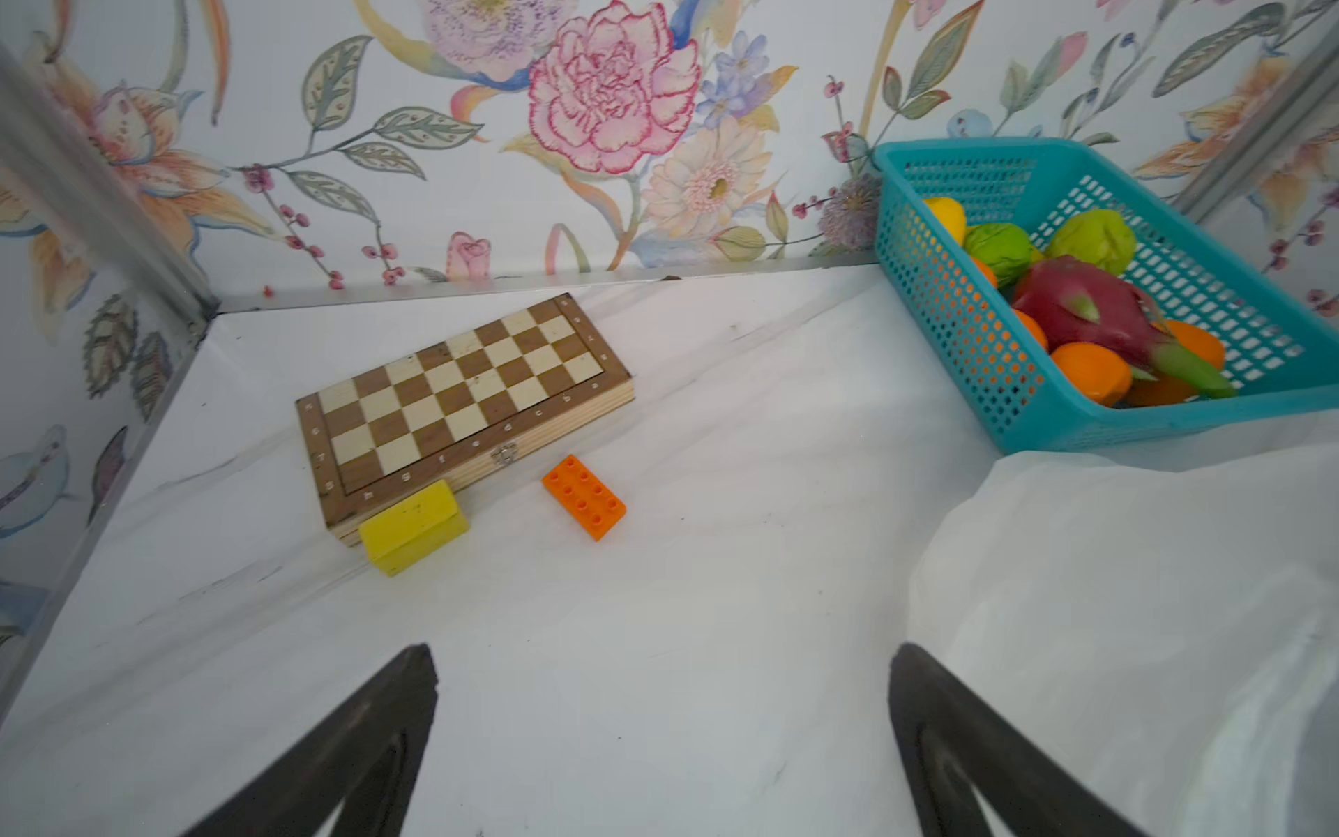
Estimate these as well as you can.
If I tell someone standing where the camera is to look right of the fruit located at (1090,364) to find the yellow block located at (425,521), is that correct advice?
no
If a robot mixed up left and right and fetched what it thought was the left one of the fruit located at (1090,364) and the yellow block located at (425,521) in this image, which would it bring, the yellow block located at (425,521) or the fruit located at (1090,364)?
the fruit
